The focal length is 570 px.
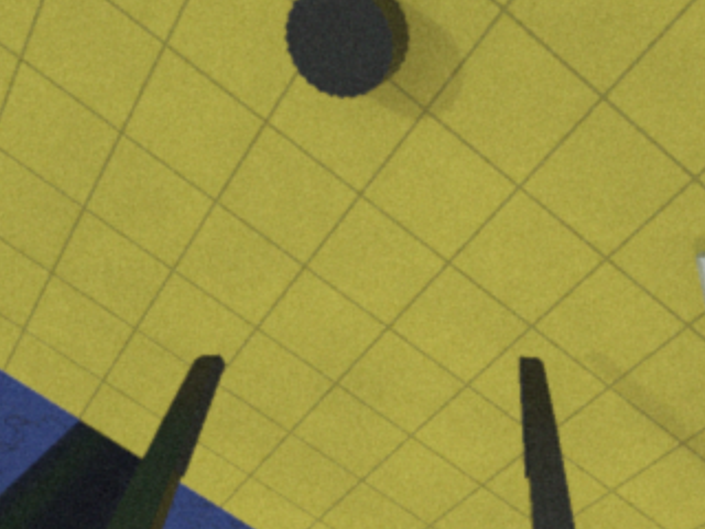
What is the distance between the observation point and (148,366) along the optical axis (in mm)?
304

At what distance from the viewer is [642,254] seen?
0.19m

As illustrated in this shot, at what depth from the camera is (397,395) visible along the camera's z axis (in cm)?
26.3

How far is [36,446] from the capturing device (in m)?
1.93

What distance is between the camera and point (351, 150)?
212 mm

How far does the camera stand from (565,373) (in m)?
0.23

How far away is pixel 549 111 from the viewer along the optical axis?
0.18 meters
